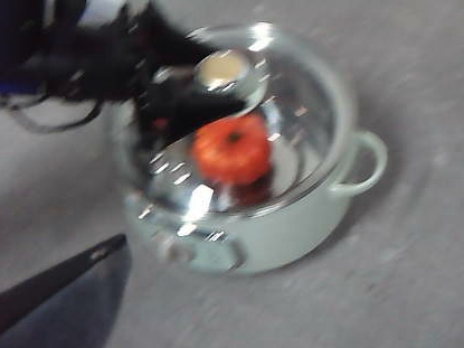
side offset the little orange pumpkin at (230, 147) = Left: 76 mm
camera range to the little orange pumpkin at (230, 147) = 495 mm
